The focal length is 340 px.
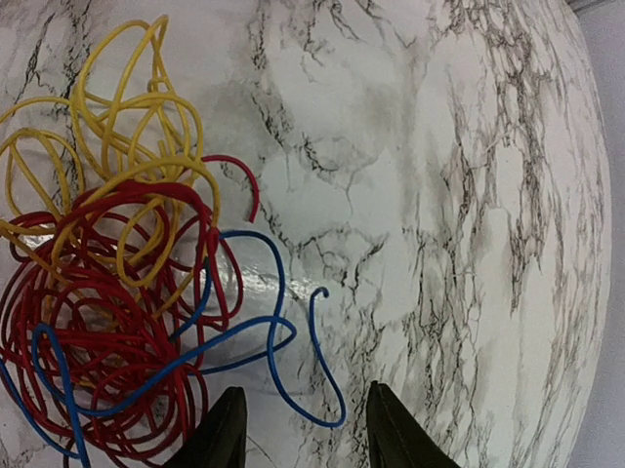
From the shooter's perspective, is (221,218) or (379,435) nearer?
(379,435)

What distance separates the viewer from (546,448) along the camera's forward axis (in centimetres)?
25.5

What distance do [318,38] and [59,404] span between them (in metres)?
0.192

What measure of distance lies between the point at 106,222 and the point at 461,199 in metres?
0.179

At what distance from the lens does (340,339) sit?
0.467ft

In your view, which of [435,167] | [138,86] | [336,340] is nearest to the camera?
[138,86]

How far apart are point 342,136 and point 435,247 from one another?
0.077m

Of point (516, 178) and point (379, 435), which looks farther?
point (516, 178)

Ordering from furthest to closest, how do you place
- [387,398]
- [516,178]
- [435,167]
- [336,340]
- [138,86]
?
[516,178] → [435,167] → [336,340] → [138,86] → [387,398]

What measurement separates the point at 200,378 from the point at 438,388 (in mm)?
136

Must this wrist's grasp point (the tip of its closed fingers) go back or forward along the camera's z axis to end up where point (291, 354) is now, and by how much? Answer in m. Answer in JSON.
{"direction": "forward", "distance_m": 0.039}

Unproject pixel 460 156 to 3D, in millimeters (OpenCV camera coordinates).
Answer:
(93, -45, 184)

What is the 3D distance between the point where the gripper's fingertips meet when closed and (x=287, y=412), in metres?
0.046

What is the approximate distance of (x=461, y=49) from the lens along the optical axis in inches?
7.70

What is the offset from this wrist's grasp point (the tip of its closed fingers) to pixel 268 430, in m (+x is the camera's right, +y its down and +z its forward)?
(-0.017, 0.033, 0.032)

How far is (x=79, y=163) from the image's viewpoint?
9.9 centimetres

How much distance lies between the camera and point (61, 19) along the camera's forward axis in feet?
0.308

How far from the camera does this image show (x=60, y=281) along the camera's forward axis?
0.087m

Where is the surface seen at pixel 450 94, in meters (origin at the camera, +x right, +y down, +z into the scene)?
(0.091, -0.085, 0.184)

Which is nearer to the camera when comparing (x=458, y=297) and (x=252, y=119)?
(x=252, y=119)

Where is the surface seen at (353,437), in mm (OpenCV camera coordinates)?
(24, 102, 144)

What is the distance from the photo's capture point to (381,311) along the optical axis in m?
0.153

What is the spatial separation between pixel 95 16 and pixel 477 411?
12.16 inches

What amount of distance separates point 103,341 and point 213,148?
79 mm

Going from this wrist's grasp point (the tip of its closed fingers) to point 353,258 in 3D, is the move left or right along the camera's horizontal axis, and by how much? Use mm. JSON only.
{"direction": "right", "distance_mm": 20}

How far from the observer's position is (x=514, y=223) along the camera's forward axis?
0.208 m

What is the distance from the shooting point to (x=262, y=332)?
128 millimetres
